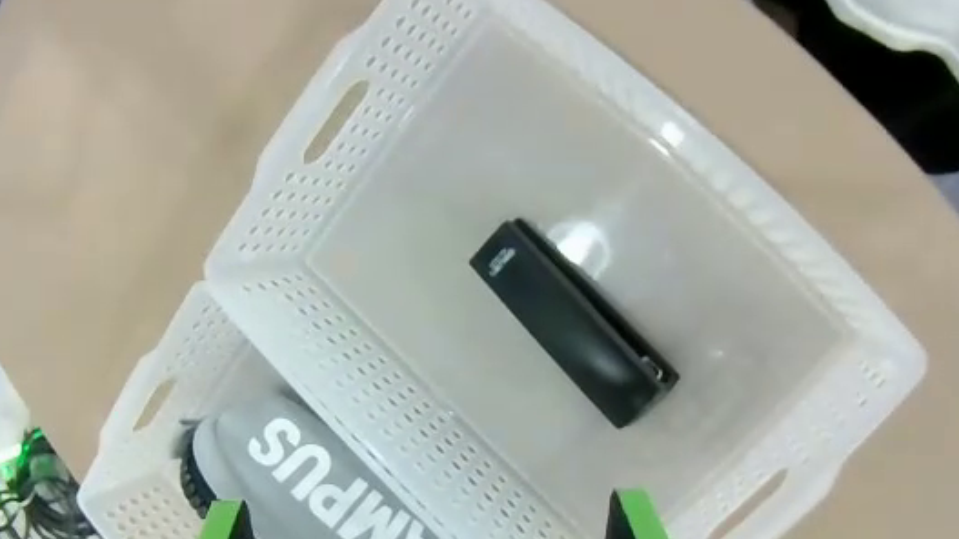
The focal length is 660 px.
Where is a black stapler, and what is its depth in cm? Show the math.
Location: (575, 323)
Opposite edges: (490, 237), (653, 407)
Span in the image = √((653 - 490)² + (407 - 237)²) = 236 px
True span ≈ 10.9 cm
Depth = focal length · true span / span in the image = 660 · 10.9 / 236 = 30.5 cm
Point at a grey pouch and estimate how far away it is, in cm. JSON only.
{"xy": [348, 525], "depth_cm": 36.0}
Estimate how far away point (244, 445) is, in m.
0.364
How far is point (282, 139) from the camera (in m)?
0.310
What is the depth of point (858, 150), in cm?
27.4
